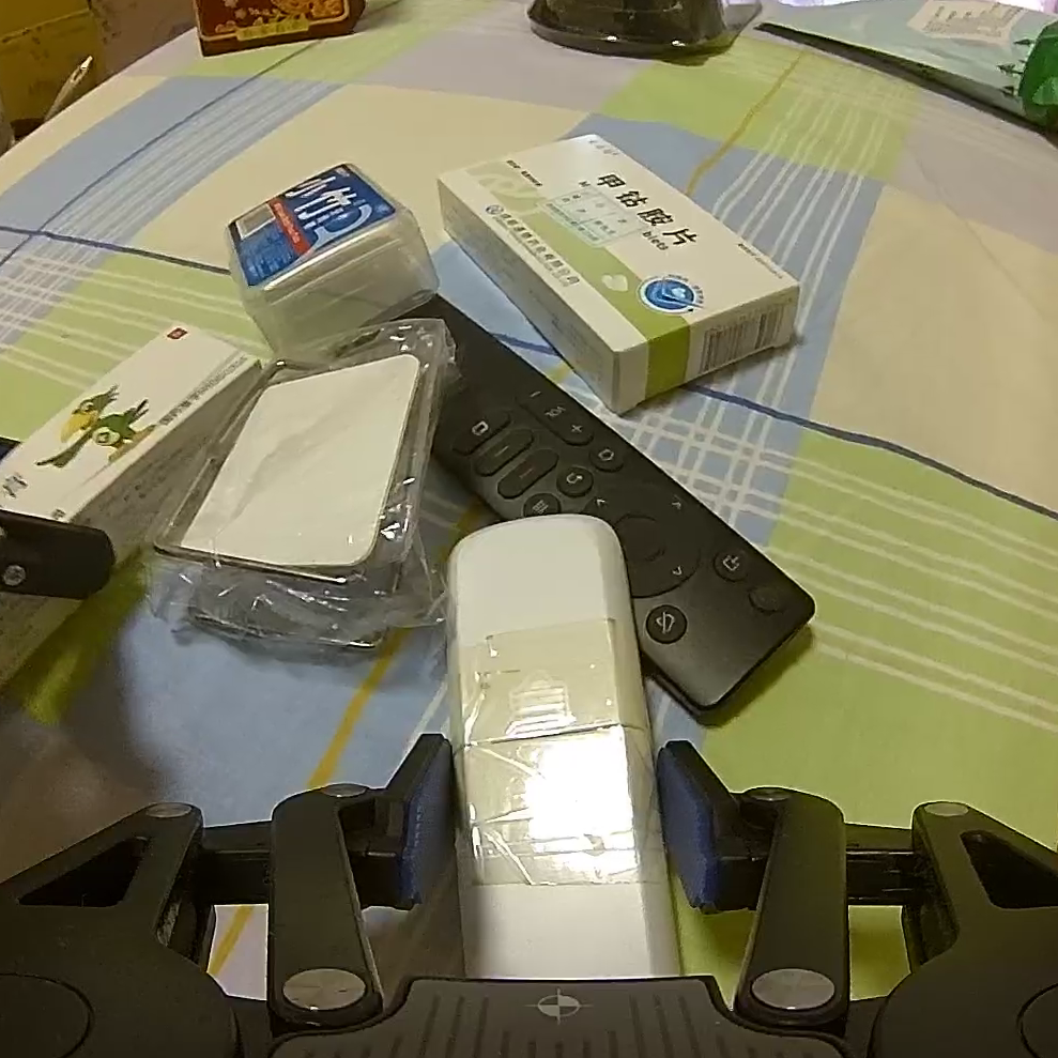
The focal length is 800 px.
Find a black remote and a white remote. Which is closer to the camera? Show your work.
Black remote: pixel (710, 601), depth ≈ 17.8 cm
White remote: pixel (562, 857), depth ≈ 12.1 cm
Comparison: 12.1 < 17.8
Closer to the camera: white remote
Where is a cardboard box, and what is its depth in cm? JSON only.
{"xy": [633, 282], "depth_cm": 22.8}
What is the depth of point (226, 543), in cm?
16.9
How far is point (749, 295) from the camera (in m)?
0.23
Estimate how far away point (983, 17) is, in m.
0.37
